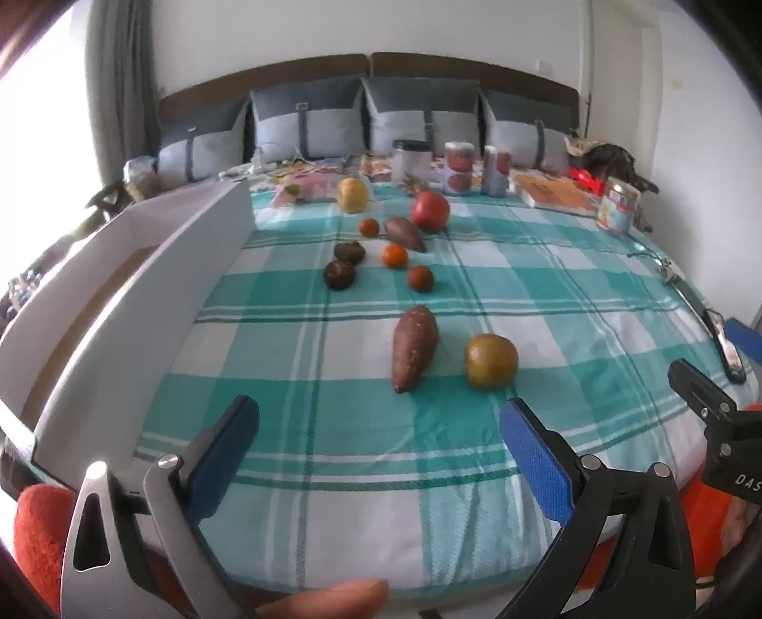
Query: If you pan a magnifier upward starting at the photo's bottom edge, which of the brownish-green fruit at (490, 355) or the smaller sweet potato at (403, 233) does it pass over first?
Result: the brownish-green fruit
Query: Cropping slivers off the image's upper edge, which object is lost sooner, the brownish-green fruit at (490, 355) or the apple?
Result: the apple
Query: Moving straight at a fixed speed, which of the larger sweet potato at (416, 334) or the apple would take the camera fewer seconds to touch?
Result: the larger sweet potato
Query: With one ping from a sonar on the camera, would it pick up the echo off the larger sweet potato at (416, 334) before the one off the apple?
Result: yes
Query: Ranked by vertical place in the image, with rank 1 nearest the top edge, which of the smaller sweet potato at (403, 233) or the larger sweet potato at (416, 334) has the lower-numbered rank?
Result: the smaller sweet potato
